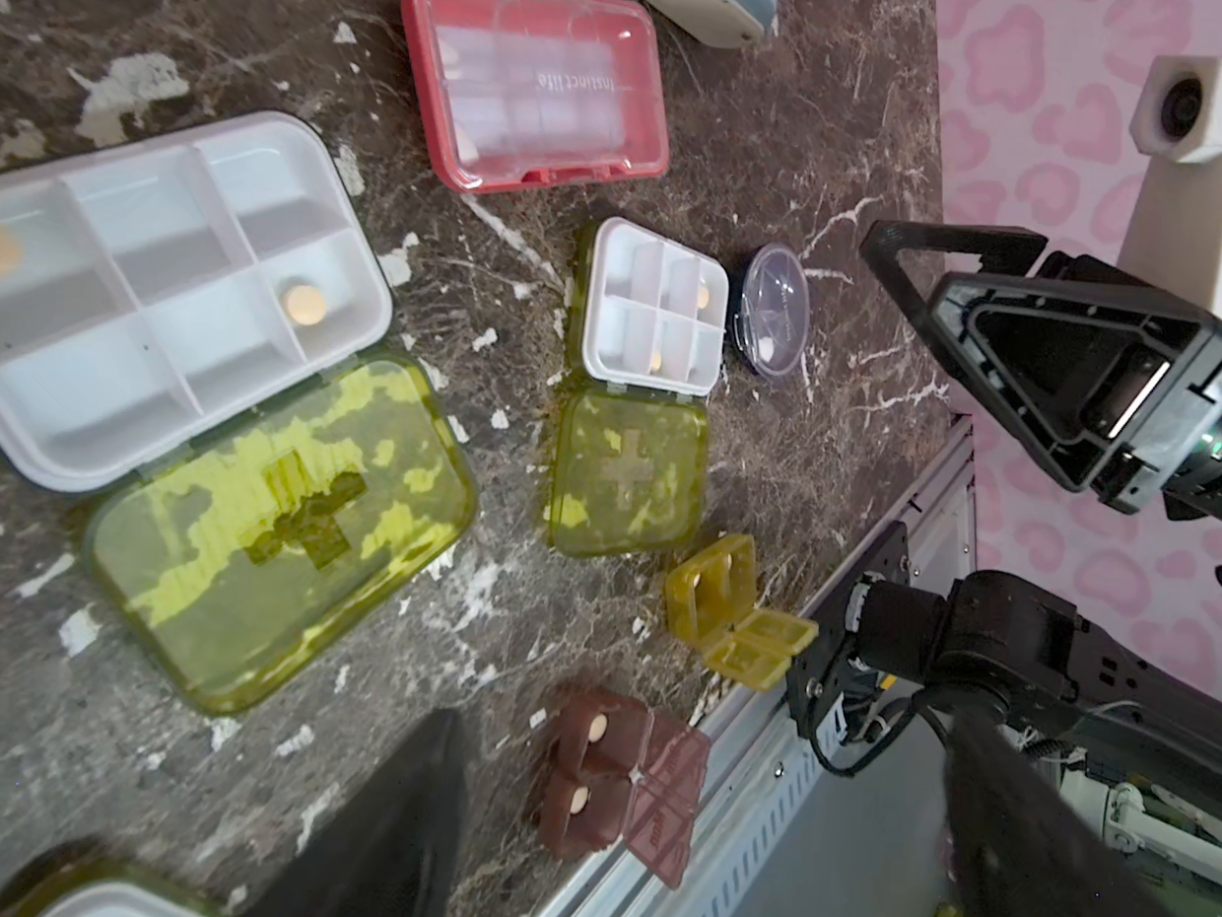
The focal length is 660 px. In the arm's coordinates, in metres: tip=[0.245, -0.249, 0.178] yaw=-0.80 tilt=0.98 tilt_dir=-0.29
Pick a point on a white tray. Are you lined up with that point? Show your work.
White tray: at (130, 338)
Going straight down, the gripper lands at: (253, 532)
Gap right in the picture ~ -0.031 m
Gap up in the picture ~ 0.055 m
Picture right, in the arm's axes = (cos(yaw), sin(yaw)) = (cos(-0.80), sin(-0.80)) = (0.697, -0.717)
Picture up, in the arm's axes = (-sin(yaw), cos(yaw)) = (0.717, 0.697)
Move = gap right * picture right + gap up * picture up = -0.031 * (0.697, -0.717) + 0.055 * (0.717, 0.697) = (0.018, 0.061) m
New position = tip + move = (0.245, -0.249) + (0.018, 0.061) = (0.263, -0.188) m
Length of the move = sqrt(0.018**2 + 0.061**2) = 0.064 m
Lined up (within 0.02 m)? 0.064 >= 0.02, so no
